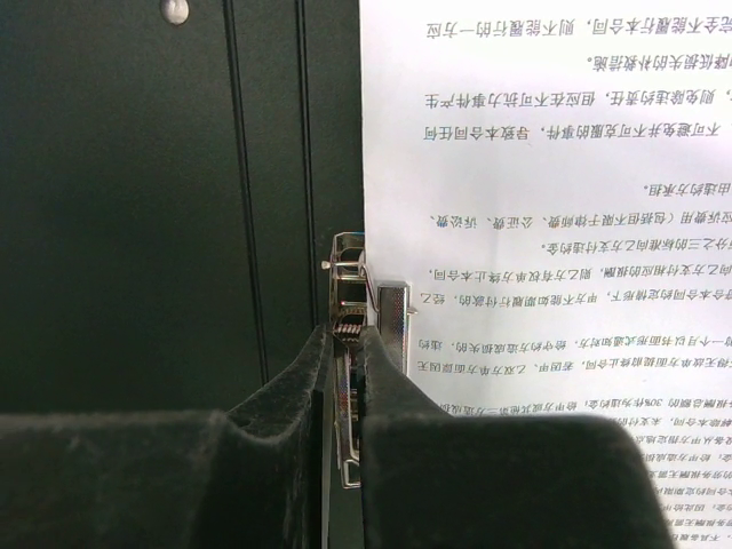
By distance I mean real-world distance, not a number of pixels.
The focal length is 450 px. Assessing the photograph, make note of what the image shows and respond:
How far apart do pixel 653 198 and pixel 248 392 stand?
15.2cm

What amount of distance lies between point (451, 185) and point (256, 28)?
0.07m

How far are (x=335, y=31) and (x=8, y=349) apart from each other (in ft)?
0.53

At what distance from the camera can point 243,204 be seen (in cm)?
14.2

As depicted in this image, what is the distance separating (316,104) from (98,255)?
0.09m

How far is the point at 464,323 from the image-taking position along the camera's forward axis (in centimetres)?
15.2

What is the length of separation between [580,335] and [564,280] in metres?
0.02

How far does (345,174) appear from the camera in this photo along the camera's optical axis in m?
0.14

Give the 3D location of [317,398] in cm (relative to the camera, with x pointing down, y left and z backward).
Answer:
(2.4, 1.0, -8.8)

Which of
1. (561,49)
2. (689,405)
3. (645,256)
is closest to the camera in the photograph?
(561,49)

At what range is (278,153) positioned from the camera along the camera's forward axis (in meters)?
0.14

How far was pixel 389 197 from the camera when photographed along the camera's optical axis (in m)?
0.14

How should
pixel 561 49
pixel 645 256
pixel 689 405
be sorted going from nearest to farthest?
pixel 561 49, pixel 645 256, pixel 689 405

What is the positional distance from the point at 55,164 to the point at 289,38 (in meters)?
0.08

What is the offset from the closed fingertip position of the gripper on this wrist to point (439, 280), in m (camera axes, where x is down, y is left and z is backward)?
(-0.019, -0.029, 0.002)

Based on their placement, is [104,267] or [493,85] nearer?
[493,85]

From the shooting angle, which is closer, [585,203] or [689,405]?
[585,203]

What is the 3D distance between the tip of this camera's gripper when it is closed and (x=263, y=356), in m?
0.04

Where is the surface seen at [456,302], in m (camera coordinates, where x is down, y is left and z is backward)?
(0.008, -0.029, -0.149)

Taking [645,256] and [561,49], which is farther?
[645,256]

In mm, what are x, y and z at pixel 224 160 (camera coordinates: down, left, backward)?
(-36, 44, -137)

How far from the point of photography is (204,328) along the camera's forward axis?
158 mm

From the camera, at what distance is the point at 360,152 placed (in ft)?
0.44

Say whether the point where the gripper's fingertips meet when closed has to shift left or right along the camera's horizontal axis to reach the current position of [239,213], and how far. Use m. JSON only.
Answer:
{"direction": "left", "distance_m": 0.036}

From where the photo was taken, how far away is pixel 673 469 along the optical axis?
17.6 cm

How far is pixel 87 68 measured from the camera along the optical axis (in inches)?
5.07

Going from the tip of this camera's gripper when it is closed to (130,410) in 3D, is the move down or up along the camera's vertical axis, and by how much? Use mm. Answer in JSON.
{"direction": "down", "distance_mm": 32}
